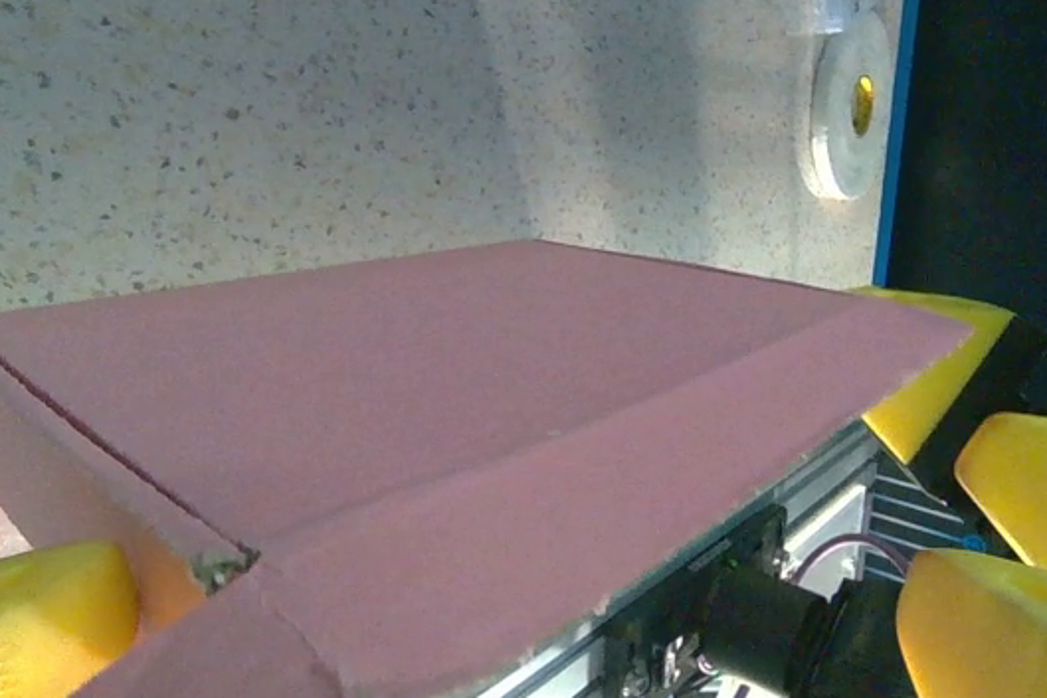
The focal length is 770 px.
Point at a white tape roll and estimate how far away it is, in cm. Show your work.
Position in the image: (844, 161)
Edge pixels: (838, 198), (864, 14)
Size in pixels = sqrt((864 - 838)^2 + (198 - 14)^2) = 186 px
Actual size ≈ 11.7 cm
Depth = focal length * actual size / size in pixels = 770 * 11.7 / 186 = 48.4 cm
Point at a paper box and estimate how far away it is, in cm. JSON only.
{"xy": [426, 453], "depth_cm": 10.9}
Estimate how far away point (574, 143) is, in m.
0.315
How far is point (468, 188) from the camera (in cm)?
27.4
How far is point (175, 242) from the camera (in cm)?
20.1
